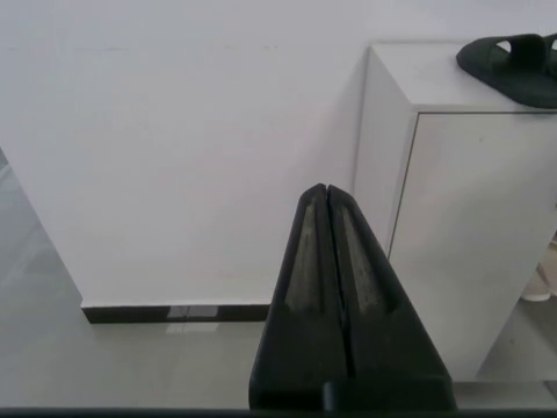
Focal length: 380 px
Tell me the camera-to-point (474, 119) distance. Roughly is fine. 0.41 metres
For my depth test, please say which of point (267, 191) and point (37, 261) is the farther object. point (37, 261)
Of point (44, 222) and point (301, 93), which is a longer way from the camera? point (44, 222)
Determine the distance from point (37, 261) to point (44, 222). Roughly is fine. 0.46 metres
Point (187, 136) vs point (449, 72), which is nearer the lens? point (449, 72)
